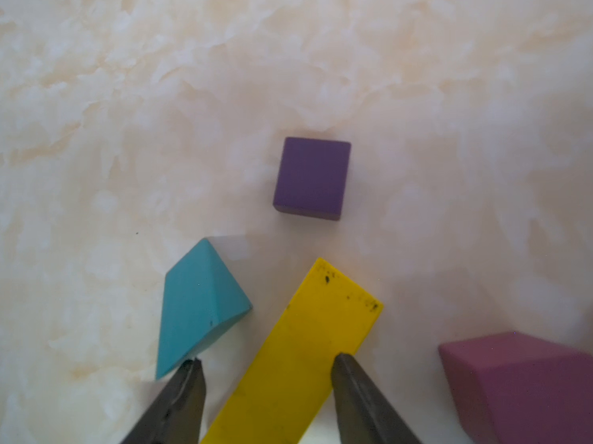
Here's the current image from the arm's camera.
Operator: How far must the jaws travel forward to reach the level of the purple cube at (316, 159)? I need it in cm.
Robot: 5.2 cm.
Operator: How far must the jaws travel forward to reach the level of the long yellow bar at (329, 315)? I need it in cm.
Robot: 1.3 cm.
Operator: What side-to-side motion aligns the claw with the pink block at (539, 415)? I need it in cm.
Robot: Right 7.4 cm.
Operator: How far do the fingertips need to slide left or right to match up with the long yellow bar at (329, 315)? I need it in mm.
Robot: Right 23 mm.
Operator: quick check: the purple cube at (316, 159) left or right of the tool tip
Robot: Right.
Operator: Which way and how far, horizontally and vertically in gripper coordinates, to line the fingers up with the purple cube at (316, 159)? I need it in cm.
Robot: Right 2.0 cm and up 5.8 cm.
